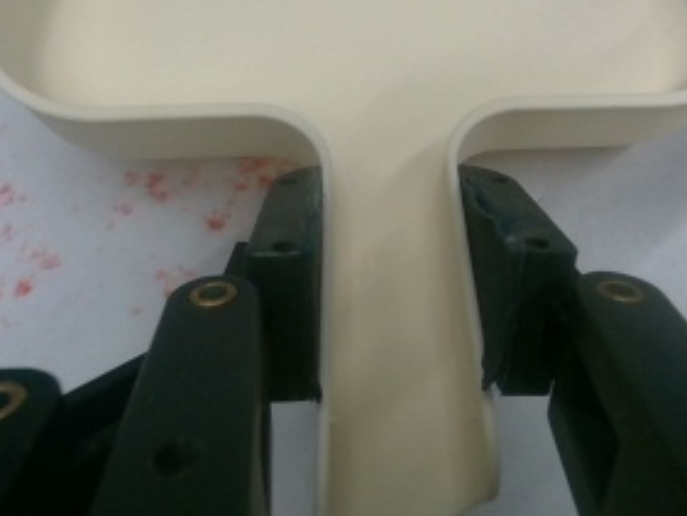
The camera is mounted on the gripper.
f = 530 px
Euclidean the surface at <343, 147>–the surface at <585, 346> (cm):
7
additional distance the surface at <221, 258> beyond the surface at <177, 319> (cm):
8
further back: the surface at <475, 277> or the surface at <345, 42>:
surface at <345, 42>
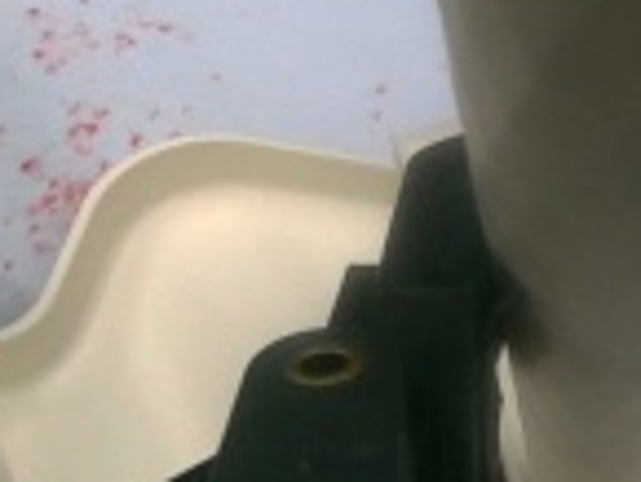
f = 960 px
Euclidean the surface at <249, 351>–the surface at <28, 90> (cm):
13
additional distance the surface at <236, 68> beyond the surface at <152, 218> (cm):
6
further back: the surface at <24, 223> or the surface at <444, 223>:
surface at <24, 223>
